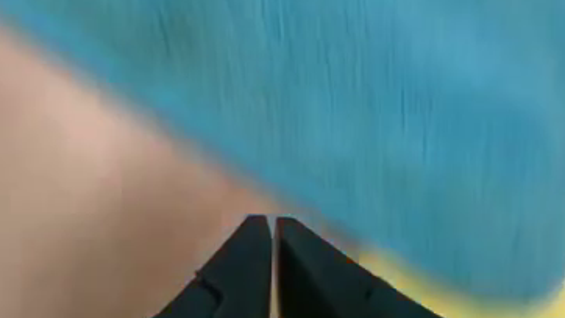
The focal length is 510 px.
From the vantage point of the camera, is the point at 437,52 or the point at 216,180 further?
the point at 437,52

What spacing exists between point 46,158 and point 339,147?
78 mm

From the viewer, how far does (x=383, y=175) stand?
0.506 ft

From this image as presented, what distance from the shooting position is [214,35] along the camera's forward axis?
4.85 inches

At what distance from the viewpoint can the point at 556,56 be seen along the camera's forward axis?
197 millimetres

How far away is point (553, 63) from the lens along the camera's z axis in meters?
0.196

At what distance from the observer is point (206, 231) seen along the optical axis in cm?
12.5

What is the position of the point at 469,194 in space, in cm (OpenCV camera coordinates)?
(6.1, 1.1, 17.5)

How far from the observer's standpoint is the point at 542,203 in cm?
19.6

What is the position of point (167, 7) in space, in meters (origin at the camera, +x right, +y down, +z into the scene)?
(-0.027, -0.036, 0.116)

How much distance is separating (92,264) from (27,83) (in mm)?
42

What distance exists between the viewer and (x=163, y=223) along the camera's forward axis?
118mm

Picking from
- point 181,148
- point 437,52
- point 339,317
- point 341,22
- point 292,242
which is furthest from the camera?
point 437,52

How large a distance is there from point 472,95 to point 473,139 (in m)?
0.014

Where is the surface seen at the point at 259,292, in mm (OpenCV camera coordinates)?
(-3, 19, 71)

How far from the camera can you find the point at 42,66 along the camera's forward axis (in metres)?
0.102

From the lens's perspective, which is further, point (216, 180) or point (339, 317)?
point (216, 180)

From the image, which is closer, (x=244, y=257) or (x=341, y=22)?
(x=244, y=257)

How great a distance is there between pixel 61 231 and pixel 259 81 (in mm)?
61

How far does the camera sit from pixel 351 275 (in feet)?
0.258

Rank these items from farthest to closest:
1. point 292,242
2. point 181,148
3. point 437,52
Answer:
point 437,52 → point 181,148 → point 292,242

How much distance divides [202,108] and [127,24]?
2.6 centimetres
